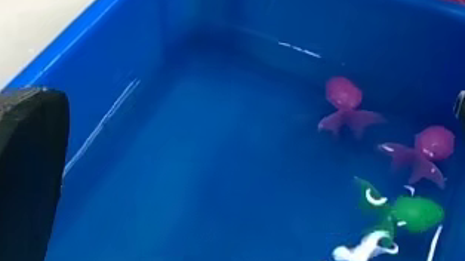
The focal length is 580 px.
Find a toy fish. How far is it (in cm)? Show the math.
Location: (436, 141)
Edges: (378, 151), (445, 157)
Apparent span = √((445 − 378)² + (157 − 151)²) = 67 px
Physical span ≈ 3.2 cm
Distance = focal length × physical span / apparent span = 580 × 3.2 / 67 = 27.7 cm
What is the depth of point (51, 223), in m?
0.087
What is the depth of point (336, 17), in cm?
29.6
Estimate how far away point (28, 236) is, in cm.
7.6
